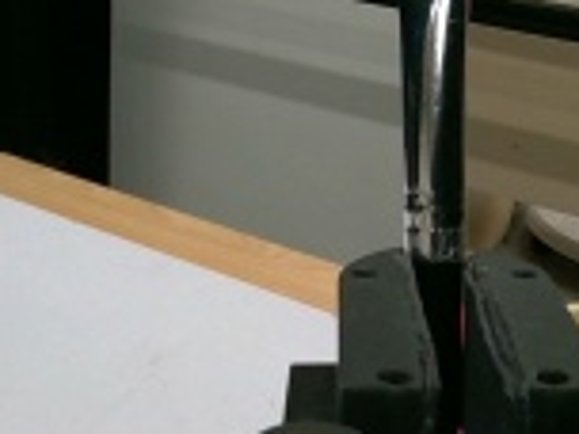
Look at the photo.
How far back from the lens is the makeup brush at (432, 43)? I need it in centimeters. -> ~9.7 centimeters
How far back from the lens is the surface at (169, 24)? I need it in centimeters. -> ~178.8 centimeters
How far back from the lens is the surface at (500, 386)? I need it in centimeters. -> ~7.7 centimeters
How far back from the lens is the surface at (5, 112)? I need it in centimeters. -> ~161.1 centimeters
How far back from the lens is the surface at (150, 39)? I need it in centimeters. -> ~182.6 centimeters
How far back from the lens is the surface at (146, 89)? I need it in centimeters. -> ~187.6 centimeters
